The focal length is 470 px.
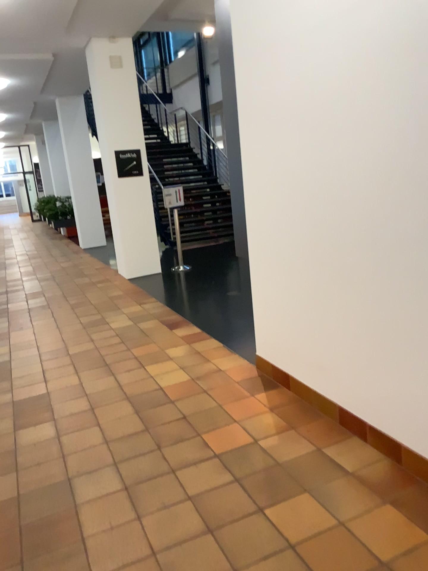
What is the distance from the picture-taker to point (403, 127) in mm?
1938

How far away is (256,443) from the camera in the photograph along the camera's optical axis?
2.65m

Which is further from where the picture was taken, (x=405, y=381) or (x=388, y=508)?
(x=405, y=381)

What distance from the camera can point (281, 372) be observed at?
11.1ft

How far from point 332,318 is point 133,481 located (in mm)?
1377

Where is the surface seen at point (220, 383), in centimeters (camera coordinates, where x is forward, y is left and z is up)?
(347, -6, -77)

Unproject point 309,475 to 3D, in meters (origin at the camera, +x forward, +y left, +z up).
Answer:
(2.34, -0.48, -0.97)

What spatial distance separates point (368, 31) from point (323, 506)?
2.10 metres

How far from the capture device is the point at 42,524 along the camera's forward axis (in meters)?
2.19

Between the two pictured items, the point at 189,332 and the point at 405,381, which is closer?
the point at 405,381

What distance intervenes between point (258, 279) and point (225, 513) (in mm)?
1642

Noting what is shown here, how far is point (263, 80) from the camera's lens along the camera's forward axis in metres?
2.86

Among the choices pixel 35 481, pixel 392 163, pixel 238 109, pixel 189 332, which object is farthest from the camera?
pixel 189 332

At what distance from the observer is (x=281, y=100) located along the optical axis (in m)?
2.73

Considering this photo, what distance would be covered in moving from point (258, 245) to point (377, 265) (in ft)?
3.78

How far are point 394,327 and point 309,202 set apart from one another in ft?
2.78

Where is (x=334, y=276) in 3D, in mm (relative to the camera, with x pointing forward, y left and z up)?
(2561, -662, 14)

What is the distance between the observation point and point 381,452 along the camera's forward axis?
7.93ft

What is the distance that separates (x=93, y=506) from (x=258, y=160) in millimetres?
2230

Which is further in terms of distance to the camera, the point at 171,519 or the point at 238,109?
the point at 238,109

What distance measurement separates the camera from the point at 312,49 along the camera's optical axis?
240 cm

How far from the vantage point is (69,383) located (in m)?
3.75

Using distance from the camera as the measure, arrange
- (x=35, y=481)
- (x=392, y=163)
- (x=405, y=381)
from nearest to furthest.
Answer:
(x=392, y=163) → (x=405, y=381) → (x=35, y=481)
